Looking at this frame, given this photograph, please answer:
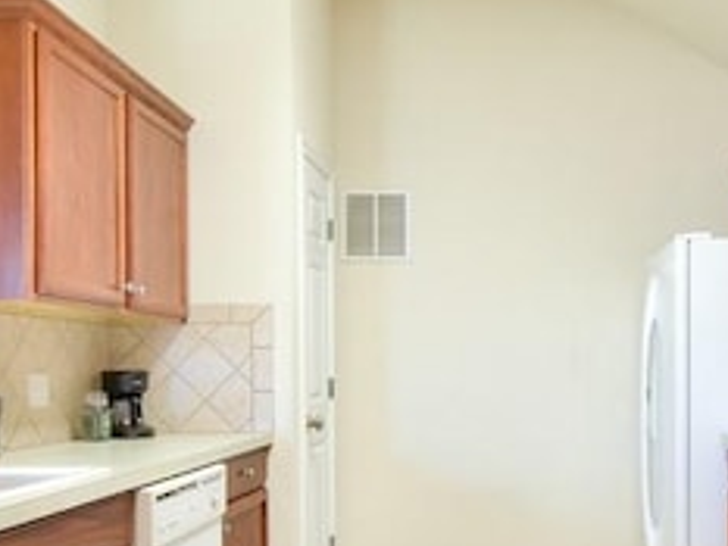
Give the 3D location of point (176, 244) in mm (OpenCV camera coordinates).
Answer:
(-659, -85, 3318)

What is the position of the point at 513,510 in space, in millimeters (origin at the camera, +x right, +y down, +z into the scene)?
(721, 1134, 3836)

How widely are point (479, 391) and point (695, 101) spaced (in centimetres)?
173

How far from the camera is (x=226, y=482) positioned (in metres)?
2.79

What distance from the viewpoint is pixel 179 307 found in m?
3.29

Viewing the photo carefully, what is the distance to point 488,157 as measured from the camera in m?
4.04

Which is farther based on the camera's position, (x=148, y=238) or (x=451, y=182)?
(x=451, y=182)

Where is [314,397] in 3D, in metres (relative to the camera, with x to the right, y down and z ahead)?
(-0.19, 0.54, 3.60)

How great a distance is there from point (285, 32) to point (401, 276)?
1.20 m

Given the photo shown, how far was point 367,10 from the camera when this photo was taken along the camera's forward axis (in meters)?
4.21

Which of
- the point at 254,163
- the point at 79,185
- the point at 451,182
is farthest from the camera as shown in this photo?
the point at 451,182

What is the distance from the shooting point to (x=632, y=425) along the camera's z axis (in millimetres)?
3774

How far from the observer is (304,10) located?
3.68 metres

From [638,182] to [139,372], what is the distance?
236cm

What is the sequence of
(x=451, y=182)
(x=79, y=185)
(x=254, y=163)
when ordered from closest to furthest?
1. (x=79, y=185)
2. (x=254, y=163)
3. (x=451, y=182)

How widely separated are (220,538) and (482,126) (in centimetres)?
229

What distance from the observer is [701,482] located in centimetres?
292

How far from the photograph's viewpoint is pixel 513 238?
397 centimetres

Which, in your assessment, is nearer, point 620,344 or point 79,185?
point 79,185

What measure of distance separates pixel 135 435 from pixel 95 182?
0.94 metres

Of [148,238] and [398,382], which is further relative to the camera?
[398,382]

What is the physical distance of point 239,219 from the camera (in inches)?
134

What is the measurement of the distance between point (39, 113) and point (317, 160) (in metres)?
1.41
